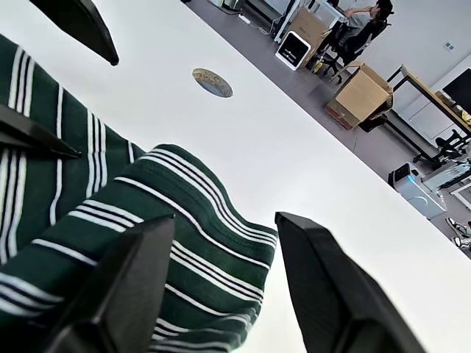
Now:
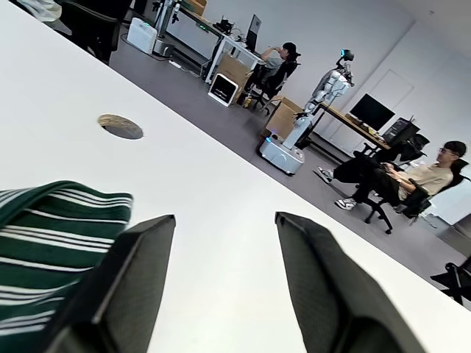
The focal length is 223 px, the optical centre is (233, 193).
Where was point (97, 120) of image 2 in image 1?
[191, 73]
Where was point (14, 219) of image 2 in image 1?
moved
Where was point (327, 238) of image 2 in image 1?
on the gripper
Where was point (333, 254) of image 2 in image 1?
on the gripper
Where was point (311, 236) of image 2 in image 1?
on the gripper
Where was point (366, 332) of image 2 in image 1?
on the gripper
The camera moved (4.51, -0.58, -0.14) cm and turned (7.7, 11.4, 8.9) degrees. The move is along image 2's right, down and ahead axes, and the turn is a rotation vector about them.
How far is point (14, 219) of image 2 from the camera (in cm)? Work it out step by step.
In image 1: it moved, so can't triangulate
Estimated depth ≈ 15.1 cm
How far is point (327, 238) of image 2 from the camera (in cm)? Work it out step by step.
In image 1: it moves with the camera, so can't triangulate
Estimated depth ≈ 7.0 cm
